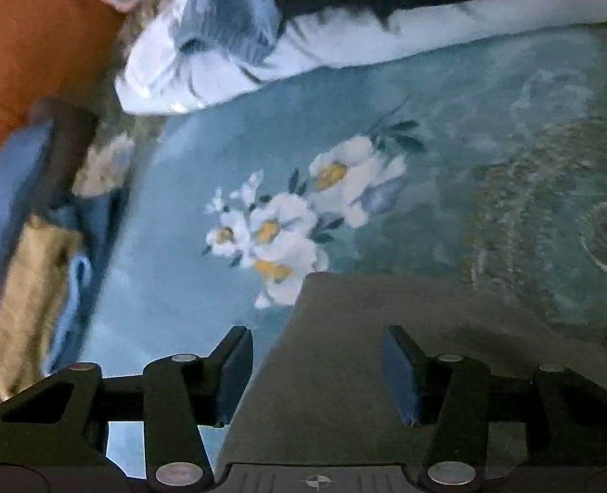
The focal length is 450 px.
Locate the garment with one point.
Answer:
[366,323]

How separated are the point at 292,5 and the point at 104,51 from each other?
3.055 ft

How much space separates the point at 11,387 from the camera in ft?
1.765

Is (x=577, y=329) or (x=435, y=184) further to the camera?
(x=435, y=184)

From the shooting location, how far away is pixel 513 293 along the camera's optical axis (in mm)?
237

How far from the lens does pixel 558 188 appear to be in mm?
236

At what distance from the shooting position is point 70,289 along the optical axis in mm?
601

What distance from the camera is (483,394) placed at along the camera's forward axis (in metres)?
0.077

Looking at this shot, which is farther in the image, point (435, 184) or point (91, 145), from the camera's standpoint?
point (91, 145)

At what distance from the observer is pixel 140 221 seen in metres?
0.587

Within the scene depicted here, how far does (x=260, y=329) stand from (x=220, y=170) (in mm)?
203

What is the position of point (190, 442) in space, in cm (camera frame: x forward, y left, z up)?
(6.6, 1.8, -3.1)

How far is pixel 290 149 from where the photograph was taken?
1.382 ft

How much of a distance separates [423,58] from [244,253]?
231 millimetres

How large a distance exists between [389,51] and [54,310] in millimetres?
558

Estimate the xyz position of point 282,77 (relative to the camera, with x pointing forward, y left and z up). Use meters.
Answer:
(0.449, 0.022, 0.173)

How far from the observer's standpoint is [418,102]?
33.2 centimetres

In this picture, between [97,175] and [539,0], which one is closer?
[539,0]
